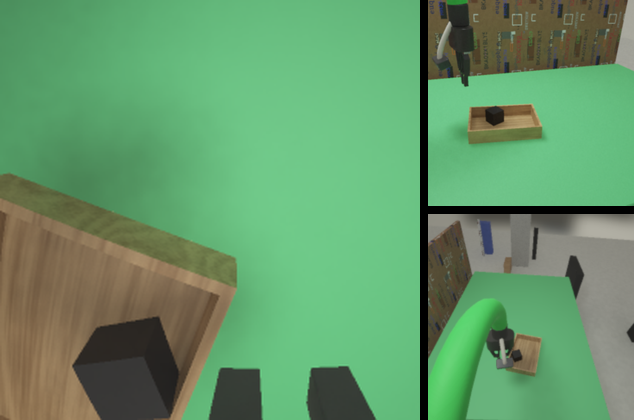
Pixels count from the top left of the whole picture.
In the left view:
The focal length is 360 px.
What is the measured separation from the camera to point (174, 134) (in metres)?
0.182

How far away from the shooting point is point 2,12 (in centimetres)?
17.3

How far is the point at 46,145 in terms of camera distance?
18.7cm

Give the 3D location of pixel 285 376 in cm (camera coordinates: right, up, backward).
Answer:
(4.7, -10.5, -20.7)

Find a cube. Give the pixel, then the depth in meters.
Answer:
(128, 371), 0.162 meters

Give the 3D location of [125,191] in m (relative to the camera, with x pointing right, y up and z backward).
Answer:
(-0.045, 0.010, -0.190)

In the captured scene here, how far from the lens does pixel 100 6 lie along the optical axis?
6.72 inches

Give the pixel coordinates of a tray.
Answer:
(51,317)

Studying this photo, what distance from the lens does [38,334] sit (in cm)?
20.9

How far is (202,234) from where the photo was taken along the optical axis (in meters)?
0.192

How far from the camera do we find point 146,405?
166 mm

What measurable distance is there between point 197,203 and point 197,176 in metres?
0.015

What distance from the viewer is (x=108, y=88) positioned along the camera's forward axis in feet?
0.589
